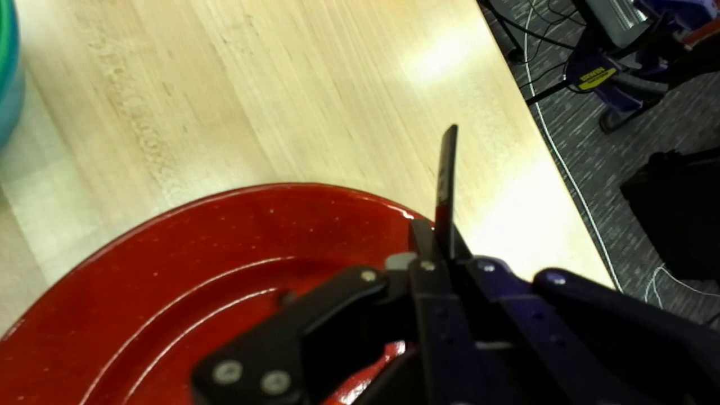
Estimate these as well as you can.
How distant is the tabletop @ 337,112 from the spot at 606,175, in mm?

Around 1819 mm.

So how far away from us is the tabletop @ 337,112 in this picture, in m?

Around 0.230 m.

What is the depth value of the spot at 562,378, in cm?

Around 7.5 cm.

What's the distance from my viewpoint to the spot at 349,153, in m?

Around 0.228 m.

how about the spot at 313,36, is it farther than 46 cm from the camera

No.

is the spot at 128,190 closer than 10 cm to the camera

No.

